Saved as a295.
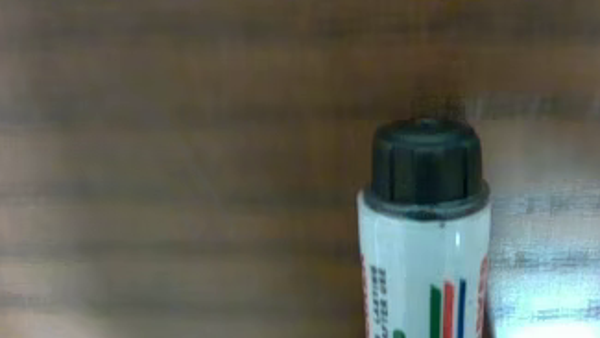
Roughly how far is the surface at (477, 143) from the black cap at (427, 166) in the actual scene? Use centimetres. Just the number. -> 0.7
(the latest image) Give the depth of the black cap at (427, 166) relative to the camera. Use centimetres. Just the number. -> 6.5
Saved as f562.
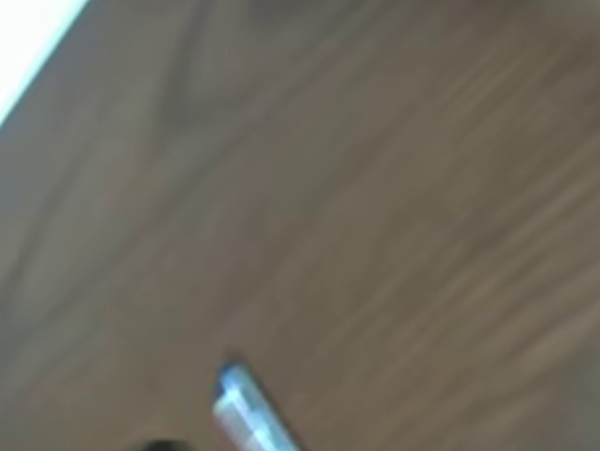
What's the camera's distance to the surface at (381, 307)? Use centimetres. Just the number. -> 43.0
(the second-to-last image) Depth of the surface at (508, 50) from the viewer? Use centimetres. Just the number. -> 7.2
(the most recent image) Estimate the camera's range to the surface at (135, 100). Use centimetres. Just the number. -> 52.0
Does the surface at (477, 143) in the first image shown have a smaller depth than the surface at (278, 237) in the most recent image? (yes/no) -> Yes.
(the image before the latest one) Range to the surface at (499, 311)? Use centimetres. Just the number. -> 8.3
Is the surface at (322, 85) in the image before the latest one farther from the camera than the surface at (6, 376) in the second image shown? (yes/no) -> No.
